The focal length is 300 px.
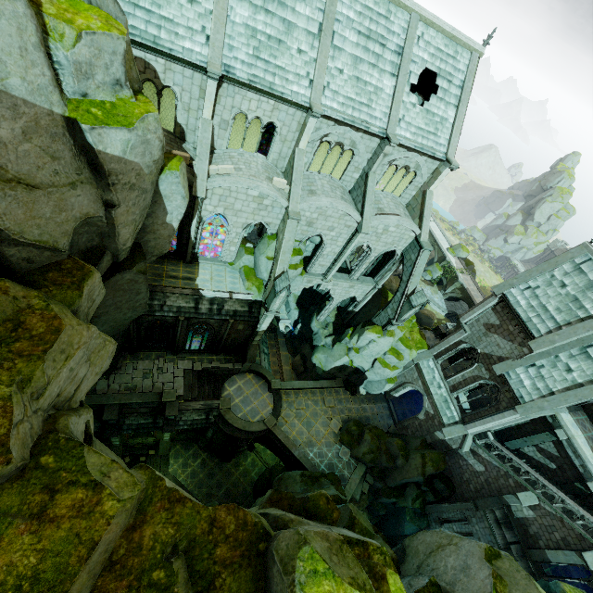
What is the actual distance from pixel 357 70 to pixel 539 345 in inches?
856

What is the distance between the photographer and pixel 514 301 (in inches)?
867

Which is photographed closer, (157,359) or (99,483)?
(99,483)

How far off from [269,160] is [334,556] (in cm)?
2094

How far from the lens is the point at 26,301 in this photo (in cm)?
903

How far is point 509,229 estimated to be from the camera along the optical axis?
250 ft

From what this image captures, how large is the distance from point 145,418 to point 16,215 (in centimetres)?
1899

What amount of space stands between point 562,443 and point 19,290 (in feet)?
105

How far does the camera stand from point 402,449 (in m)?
26.4

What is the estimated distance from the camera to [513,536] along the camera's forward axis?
2119 cm

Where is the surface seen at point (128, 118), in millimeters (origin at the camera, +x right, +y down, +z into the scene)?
(-5282, -5602, 9312)

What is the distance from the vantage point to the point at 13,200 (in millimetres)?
8211

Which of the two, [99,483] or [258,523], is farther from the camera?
[258,523]

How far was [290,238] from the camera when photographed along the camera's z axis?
65.6ft

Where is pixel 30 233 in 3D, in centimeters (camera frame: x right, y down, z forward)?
(-797, -190, 888)

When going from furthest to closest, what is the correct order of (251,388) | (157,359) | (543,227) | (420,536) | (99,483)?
(543,227)
(251,388)
(157,359)
(420,536)
(99,483)

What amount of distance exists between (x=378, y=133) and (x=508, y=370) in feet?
64.1

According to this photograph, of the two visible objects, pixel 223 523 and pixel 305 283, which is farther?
pixel 305 283

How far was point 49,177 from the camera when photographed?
8781 millimetres

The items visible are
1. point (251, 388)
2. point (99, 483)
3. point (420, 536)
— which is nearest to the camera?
point (99, 483)

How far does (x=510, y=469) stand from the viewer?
2225 centimetres

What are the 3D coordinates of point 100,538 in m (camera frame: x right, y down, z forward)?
(-4.72, 5.83, 7.14)

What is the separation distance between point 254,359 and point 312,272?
9144 millimetres
